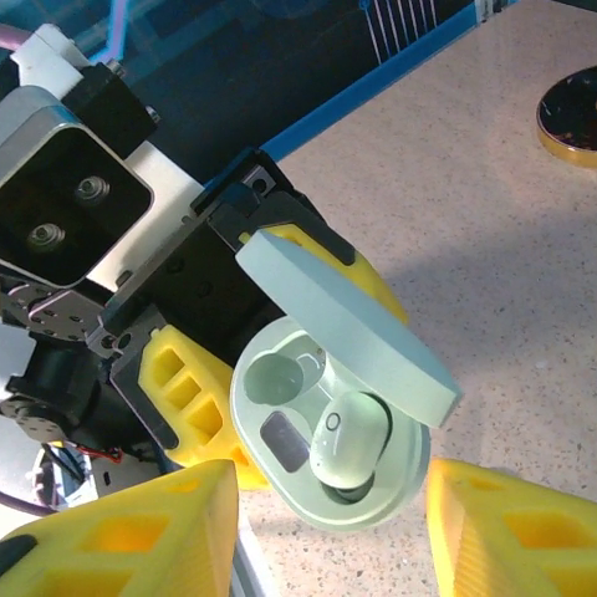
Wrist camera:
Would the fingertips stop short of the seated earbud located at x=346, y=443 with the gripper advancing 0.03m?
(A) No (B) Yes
(A) No
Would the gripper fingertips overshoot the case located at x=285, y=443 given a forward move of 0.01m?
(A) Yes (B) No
(B) No
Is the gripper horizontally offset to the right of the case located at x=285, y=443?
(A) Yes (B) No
(A) Yes
